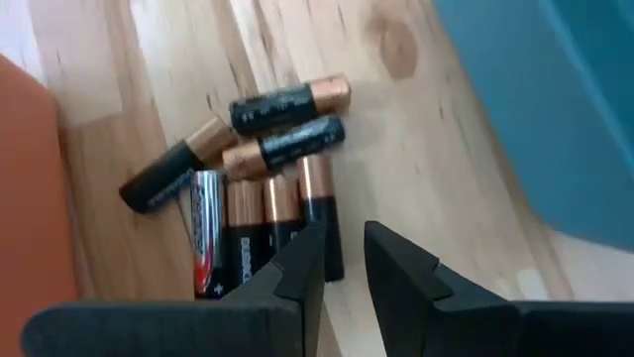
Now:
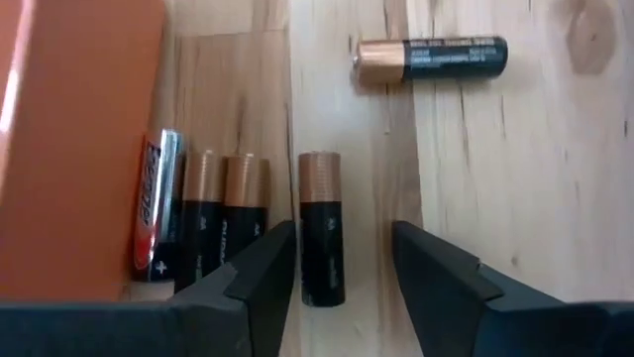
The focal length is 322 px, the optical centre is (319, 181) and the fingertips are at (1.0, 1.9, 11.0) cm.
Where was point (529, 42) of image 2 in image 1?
[353, 62]
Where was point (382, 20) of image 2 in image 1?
[231, 76]
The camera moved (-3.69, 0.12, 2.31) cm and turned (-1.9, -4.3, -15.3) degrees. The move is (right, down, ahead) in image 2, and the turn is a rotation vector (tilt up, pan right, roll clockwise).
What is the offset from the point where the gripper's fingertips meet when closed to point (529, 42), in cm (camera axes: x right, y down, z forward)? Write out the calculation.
In image 1: (353, 62)
Lens distortion: small
With the camera's turn undone = (353, 62) rotated by (1.9, 4.3, 15.3) degrees = (411, 65)
Parallax in x = 411 − 529 = -118 px
Pixels from centre = 411 − 319 = 92 px
Depth = (focal length × move right − pixels from centre × move ahead) / parallax = (322 × (-3.69) − 92 × 2.31) / (-118) = (-1188.18 − 212.52) / (-118) = -1400.7 / (-118) = 11.9 cm
Right of the camera ≈ 7.9 cm
Down from the camera ≈ -5.2 cm
From the fingertips = (right, down, depth) − fingertips = (7.9, -5.2, 11.9) − (1.0, 1.9, 11.0) = (6.9, -7.1, 0.9) cm
Between the fingers? no
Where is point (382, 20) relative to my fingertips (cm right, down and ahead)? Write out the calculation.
In image 1: (231, 76)
Lens distortion: small
With the camera's turn undone = (231, 76) rotated by (1.9, 4.3, 15.3) degrees = (287, 49)
Parallax in x = 287 − 382 = -95 px
Pixels from centre = 287 − 319 = -32 px
Depth = (focal length × move right − pixels from centre × move ahead) / parallax = (322 × (-3.69) − (-32) × 2.31) / (-95) = (-1188.18 − (-73.92)) / (-95) = -1114.26 / (-95) = 11.7 cm
Right of the camera = (x − centre x) × depth / focal length = (382 − 319) × 11.7 / 322 = 2.3 cm
Down from the camera = (y − centre y) × depth / focal length = (20 − 181) × 11.7 / 322 = -5.8 cm
From the fingertips = (right, down, depth) − fingertips = (2.3, -5.8, 11.7) − (1.0, 1.9, 11.0) = (1.3, -7.7, 0.7) cm
Between the fingers? no
